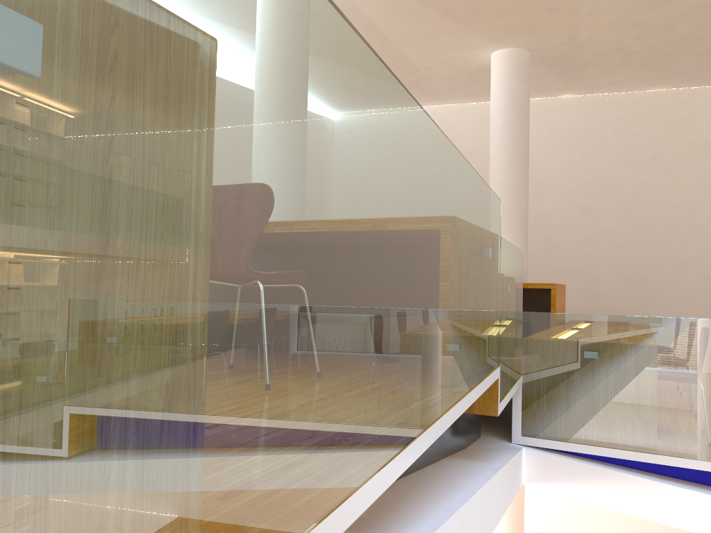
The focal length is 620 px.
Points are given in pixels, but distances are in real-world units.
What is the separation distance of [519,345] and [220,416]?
128 inches

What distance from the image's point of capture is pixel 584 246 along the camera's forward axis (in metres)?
7.92

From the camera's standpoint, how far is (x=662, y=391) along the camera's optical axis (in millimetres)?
3446

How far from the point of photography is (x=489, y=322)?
2541 mm

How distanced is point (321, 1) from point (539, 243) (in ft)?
25.2

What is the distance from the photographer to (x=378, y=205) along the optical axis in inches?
44.5

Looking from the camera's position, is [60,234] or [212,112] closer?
[60,234]

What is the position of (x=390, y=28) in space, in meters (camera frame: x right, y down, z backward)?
(0.36, -2.47, -6.39)

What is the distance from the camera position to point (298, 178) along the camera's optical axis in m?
0.81

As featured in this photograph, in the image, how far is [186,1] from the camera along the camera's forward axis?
579 millimetres

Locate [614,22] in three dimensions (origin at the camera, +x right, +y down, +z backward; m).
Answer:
(2.54, -2.39, -6.03)

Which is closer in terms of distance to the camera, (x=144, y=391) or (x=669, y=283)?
(x=144, y=391)

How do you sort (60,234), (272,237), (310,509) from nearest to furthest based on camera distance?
(60,234)
(272,237)
(310,509)

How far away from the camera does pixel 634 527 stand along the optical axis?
7.53m

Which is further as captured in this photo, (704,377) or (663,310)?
(663,310)

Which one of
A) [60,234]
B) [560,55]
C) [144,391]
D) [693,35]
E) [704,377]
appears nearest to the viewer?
[60,234]

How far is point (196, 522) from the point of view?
602 mm

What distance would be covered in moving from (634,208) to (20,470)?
8.22m

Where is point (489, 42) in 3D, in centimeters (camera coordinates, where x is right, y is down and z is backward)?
(143, -239, -657)

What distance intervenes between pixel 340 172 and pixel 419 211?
0.49 meters

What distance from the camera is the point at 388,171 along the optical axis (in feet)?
3.90

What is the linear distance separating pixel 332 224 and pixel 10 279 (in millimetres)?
561

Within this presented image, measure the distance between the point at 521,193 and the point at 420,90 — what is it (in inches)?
94.4
